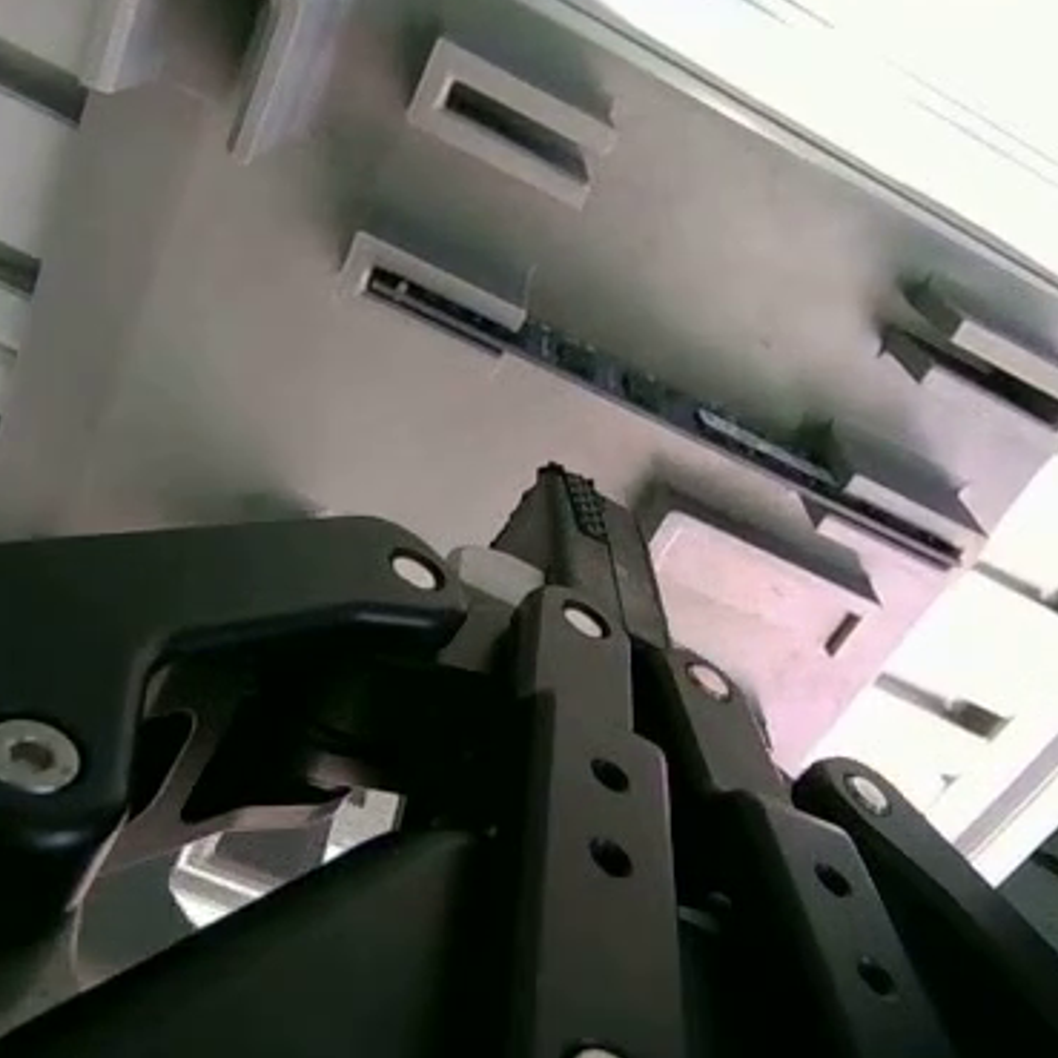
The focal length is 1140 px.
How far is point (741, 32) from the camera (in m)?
0.215
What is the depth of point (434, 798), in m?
0.116
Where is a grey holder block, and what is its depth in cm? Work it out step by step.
Location: (474, 107)
Opposite edges: (423, 74), (593, 159)
Apparent size = sqrt((593 - 423)^2 + (159 - 74)^2) = 190 px
True size ≈ 3.5 cm
Distance from the camera = focal length * true size / apparent size = 1140 * 3.5 / 190 = 21.0 cm
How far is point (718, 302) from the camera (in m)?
0.238
